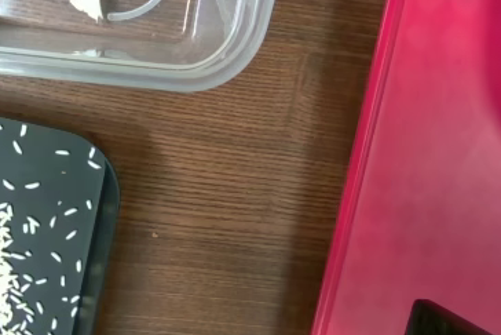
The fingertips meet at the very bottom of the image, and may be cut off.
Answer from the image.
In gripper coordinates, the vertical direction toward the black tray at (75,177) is down.
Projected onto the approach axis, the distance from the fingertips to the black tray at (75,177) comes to 11.8 cm.
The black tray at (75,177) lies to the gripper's left.
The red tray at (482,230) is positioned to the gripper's right.
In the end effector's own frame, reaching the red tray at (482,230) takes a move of 15.8 cm right, 6.6 cm down and 13.1 cm forward.
